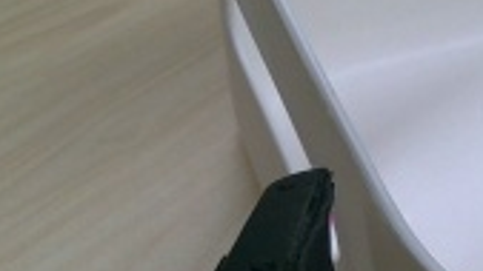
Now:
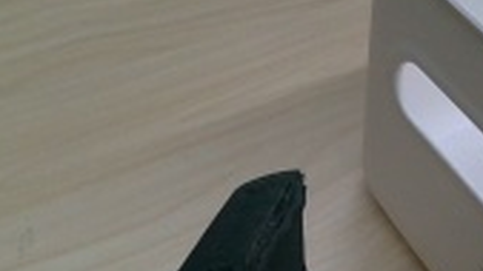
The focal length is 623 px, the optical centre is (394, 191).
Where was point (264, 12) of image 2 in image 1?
out of view
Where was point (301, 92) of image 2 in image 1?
[69, 194]
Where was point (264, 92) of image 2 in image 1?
[10, 205]
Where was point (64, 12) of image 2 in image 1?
out of view
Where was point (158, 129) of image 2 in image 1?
out of view
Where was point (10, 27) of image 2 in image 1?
out of view
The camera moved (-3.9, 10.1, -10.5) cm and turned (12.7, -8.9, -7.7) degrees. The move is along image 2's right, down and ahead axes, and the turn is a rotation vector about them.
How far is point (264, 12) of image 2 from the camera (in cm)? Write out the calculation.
In image 1: out of view, so can't triangulate
Depth ~ 40.8 cm
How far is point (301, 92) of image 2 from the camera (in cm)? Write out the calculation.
In image 1: (69, 194)
Lens distortion: small
With the camera's turn undone = (69, 194) rotated by (-12.7, 8.9, 7.7) degrees = (173, 294)
Shift in y = 294 - 92 = 202 px
Pixels from centre = 294 - 191 = 103 px
Depth = (focal length * move down - pixels from centre * move ahead) / shift = (623 * 10.1 - 103 * (-10.5)) / 202 = (6292.3 - (-1081.5)) / 202 = 7373.8 / 202 = 36.5 cm
